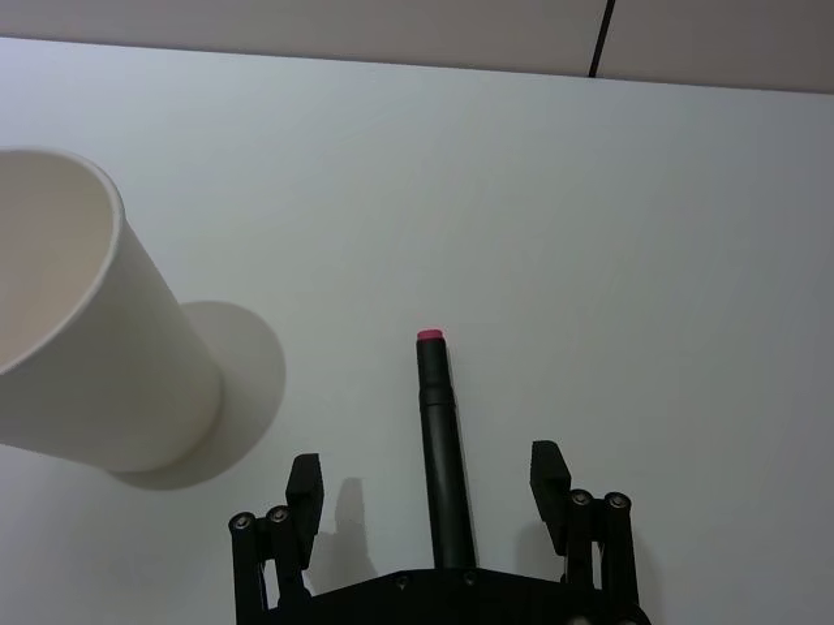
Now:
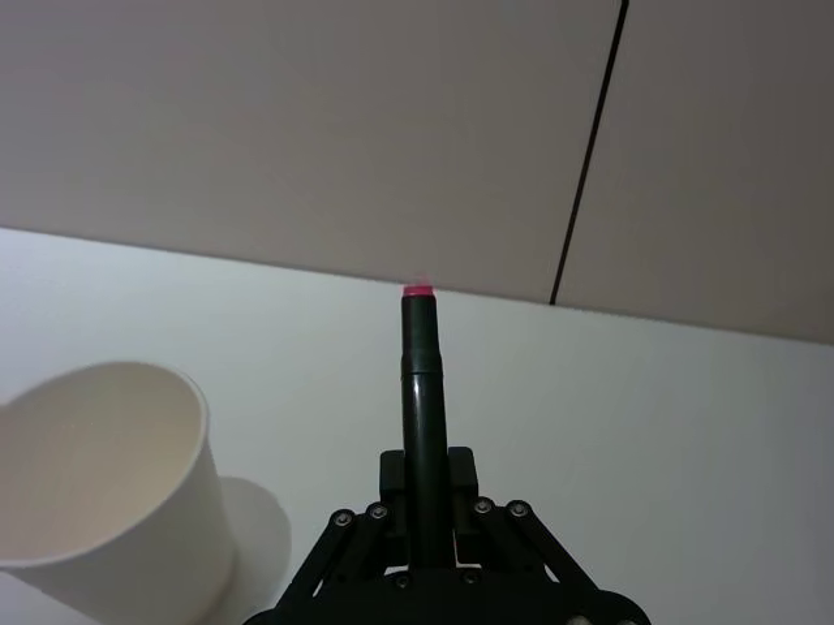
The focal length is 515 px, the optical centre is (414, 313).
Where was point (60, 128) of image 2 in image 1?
out of view
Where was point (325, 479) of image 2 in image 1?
[321, 300]
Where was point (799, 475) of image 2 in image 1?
out of view
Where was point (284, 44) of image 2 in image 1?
out of view
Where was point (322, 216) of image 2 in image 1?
out of view
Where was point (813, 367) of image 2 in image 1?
out of view
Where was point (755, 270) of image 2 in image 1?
out of view
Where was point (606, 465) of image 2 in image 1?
[656, 271]
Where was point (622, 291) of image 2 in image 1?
[691, 51]
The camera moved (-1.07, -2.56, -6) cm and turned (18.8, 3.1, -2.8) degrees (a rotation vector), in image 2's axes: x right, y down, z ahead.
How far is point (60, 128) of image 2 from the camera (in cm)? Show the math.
In image 1: out of view, so can't triangulate
Depth by eye ≈ 44.1 cm
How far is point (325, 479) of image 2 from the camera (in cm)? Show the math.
In image 1: (321, 300)
Lens distortion: small
Without the rotation = (321, 300) rotated by (-18.8, -3.1, 2.8) degrees = (283, 469)
Disparity in x = 283 - 325 = -42 px
Pixels from centre = 283 - 414 = -131 px
Depth = (focal length · move right - pixels from centre · move ahead) / disparity = (515 · (-1.07) - (-131) · (-6)) / (-42) = (-551.05 - 786) / (-42) = -1337.05 / (-42) = 31.8 cm
